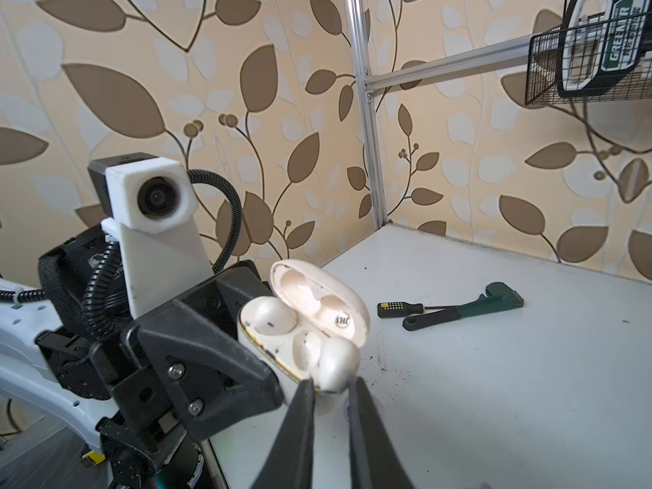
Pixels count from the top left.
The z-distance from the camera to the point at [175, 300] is 6.0 inches.
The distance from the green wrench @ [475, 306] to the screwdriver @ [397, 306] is 5.7 inches.
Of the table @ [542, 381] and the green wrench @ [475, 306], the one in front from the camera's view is the table.
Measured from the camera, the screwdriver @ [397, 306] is 21.8 inches away.
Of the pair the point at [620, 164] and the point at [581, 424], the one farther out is the point at [620, 164].
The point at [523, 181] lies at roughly 24.1 inches from the camera.
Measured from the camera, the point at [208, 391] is 5.8 inches away.
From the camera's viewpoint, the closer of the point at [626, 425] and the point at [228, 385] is the point at [228, 385].
